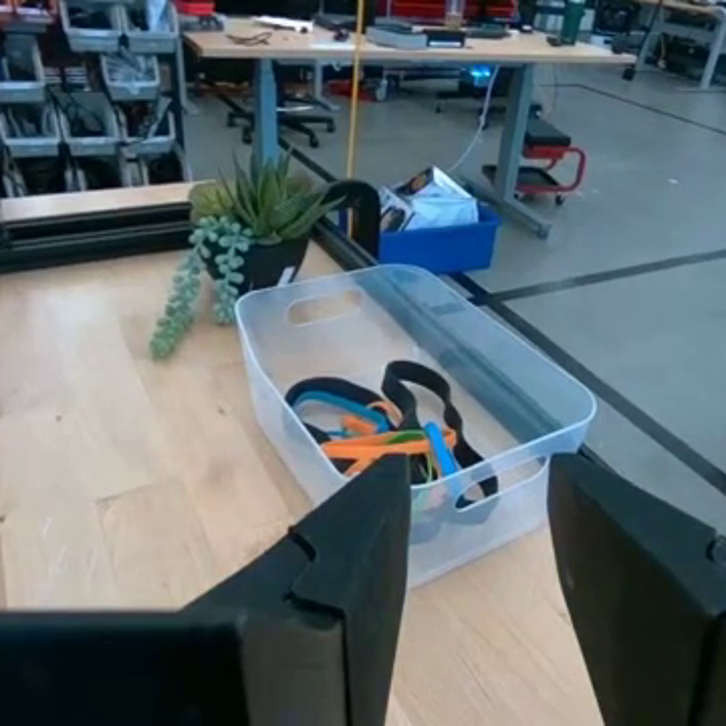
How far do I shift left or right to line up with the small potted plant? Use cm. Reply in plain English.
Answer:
Approximately 13.6 cm to the left.
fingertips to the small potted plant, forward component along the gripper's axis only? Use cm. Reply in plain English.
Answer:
Something like 42.7 cm.
